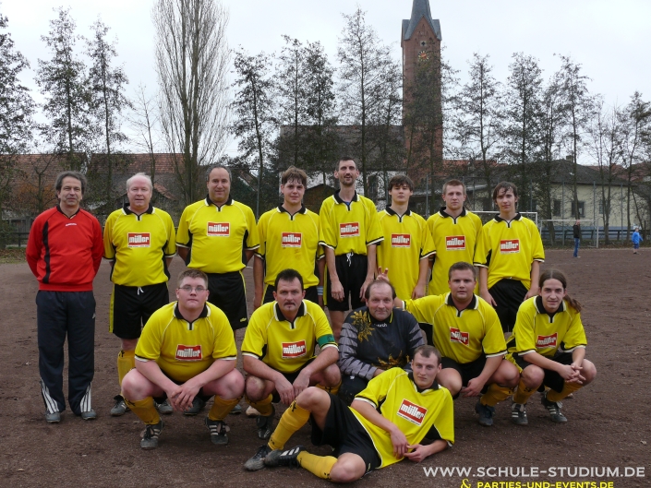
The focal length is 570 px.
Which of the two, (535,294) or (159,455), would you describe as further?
(535,294)

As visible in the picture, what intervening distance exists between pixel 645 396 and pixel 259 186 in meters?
24.0

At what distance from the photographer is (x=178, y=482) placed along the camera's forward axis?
11.4ft

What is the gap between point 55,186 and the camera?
4746 millimetres

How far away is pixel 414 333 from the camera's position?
4515 mm

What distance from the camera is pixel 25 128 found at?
29609 mm

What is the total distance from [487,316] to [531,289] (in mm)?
1205

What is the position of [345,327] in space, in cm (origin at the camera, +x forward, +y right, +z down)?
(450, 16, 65)

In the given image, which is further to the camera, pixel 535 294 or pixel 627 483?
pixel 535 294

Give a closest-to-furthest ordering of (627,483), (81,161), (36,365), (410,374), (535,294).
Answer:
(627,483), (410,374), (535,294), (36,365), (81,161)

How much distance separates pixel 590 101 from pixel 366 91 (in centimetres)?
1513

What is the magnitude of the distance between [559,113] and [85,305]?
3499 cm

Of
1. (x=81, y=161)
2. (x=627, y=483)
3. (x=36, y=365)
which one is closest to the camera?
(x=627, y=483)

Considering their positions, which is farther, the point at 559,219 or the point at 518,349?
the point at 559,219

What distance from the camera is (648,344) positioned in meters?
7.45

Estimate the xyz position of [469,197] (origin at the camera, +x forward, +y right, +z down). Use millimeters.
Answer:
(31988, 8004, -2566)

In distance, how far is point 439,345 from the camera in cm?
485

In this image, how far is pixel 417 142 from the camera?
3220cm

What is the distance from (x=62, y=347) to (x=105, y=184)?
88.8 feet

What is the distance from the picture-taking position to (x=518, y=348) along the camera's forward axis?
465cm

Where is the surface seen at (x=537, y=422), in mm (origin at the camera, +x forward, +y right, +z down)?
(4715, 1739, 1460)

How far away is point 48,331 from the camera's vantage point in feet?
15.4

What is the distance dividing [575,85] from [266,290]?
35.0m
